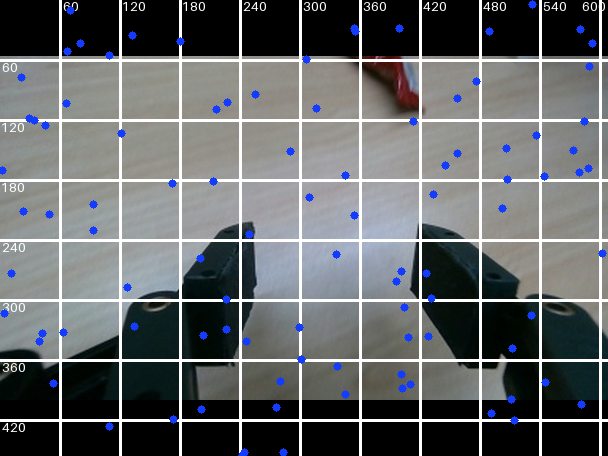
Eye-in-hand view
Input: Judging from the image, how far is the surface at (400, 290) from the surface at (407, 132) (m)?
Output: Roughly 0.094 m.
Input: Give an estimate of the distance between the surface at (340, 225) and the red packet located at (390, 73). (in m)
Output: Roughly 0.112 m.
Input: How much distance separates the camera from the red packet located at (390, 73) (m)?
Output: Roughly 0.188 m.
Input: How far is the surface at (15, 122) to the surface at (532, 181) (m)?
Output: Roughly 0.268 m.
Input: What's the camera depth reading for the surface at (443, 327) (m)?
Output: Roughly 0.081 m.
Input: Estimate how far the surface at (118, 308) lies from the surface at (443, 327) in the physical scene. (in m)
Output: Roughly 0.109 m.
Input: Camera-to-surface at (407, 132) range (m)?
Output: Roughly 0.172 m.
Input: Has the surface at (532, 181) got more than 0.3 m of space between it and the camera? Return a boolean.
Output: False
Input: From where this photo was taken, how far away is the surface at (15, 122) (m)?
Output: Roughly 0.161 m.
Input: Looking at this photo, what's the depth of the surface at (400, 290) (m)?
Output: Roughly 0.122 m.
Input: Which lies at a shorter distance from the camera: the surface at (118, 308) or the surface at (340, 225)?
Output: The surface at (118, 308).
